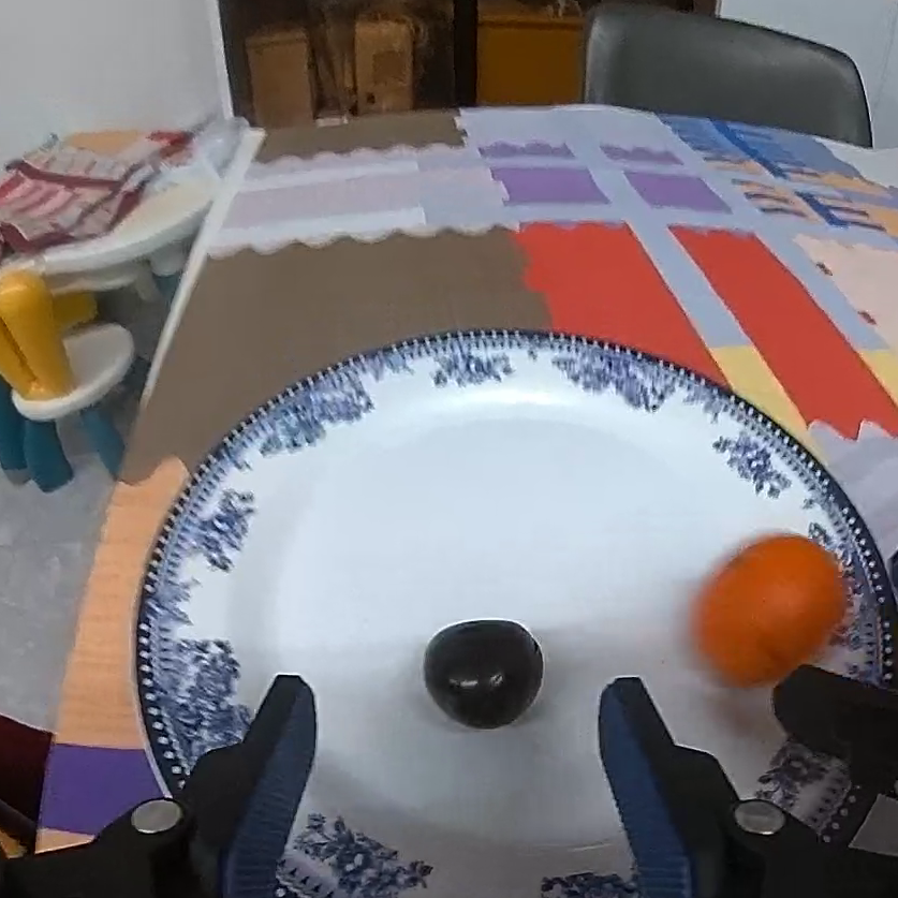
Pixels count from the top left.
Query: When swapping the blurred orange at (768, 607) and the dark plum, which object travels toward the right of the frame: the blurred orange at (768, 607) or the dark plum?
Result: the dark plum
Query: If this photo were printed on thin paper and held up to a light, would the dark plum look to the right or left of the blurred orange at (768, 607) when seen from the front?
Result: left
